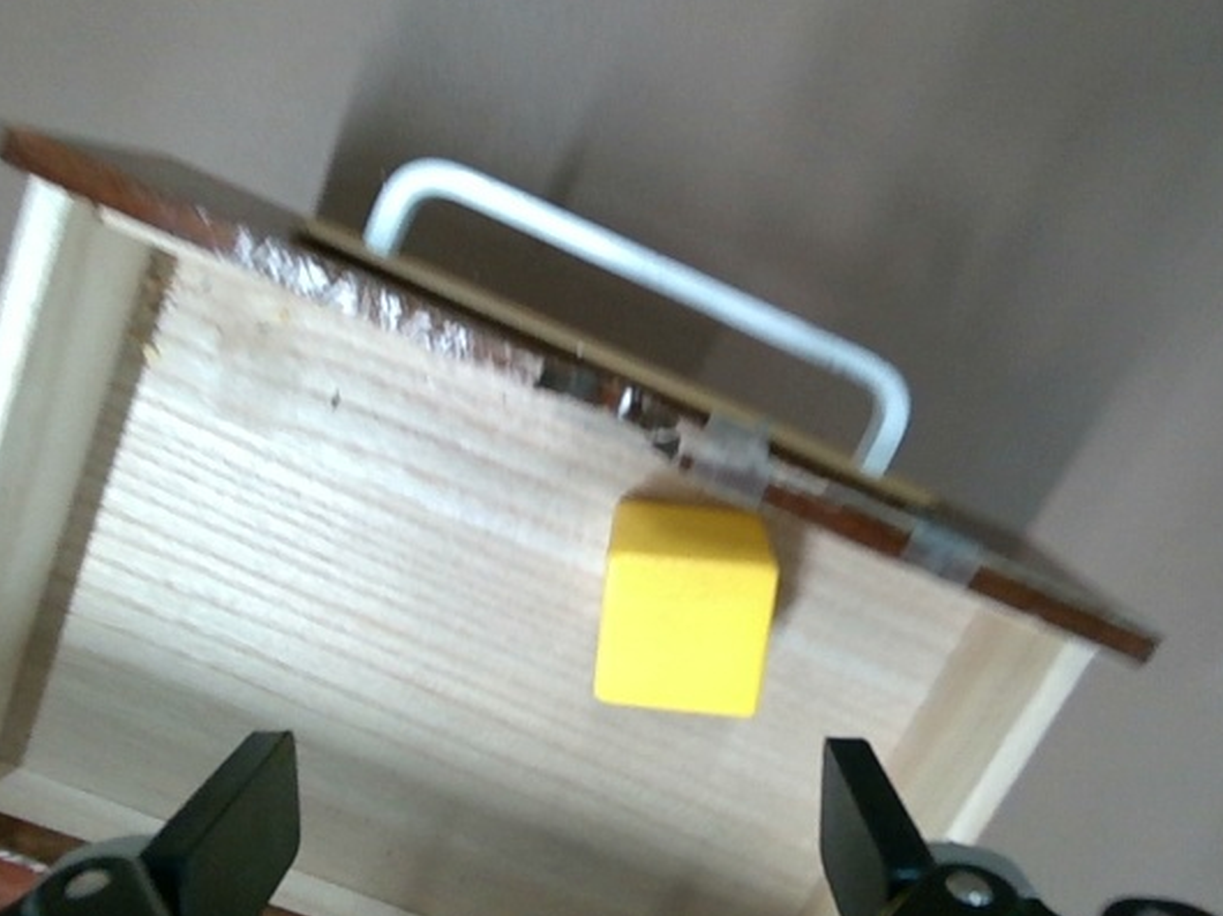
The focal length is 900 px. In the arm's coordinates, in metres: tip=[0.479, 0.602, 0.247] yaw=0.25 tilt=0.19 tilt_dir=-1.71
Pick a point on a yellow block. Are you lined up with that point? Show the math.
Yellow block: at (691, 568)
Spot straight below the gripper: (613, 526)
Gap right in the picture ~ 0.023 m
Gap up in the picture ~ -0.007 m
Picture right, in the arm's axes = (cos(yaw), sin(yaw)) = (cos(0.25), sin(0.25)) = (0.969, 0.247)
Picture up, in the arm's axes = (-sin(yaw), cos(yaw)) = (-0.247, 0.969)
Move = gap right * picture right + gap up * picture up = 0.023 * (0.969, 0.247) + (-0.007) * (-0.247, 0.969) = (0.024, -0.001) m
New position = tip + move = (0.479, 0.602) + (0.024, -0.001) = (0.503, 0.601) m
Distance to move = sqrt(0.024**2 + (-0.001)**2) = 0.024 m
Lined up (within 0.02 m)? 0.024 >= 0.02, so no
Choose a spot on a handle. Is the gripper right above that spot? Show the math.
Handle: at (428, 178)
Spot straight below the gripper: (613, 526)
Gap right in the picture ~ -0.050 m
Gap up in the picture ~ 0.102 m
Picture right, in the arm's axes = (cos(yaw), sin(yaw)) = (cos(0.25), sin(0.25)) = (0.969, 0.247)
Picture up, in the arm's axes = (-sin(yaw), cos(yaw)) = (-0.247, 0.969)
Move = gap right * picture right + gap up * picture up = -0.050 * (0.969, 0.247) + 0.102 * (-0.247, 0.969) = (-0.074, 0.086) m
New position = tip + move = (0.479, 0.602) + (-0.074, 0.086) = (0.405, 0.688) m
Distance to move = sqrt((-0.074)**2 + 0.086**2) = 0.113 m
Lined up (within 0.02 m)? 0.113 >= 0.02, so no
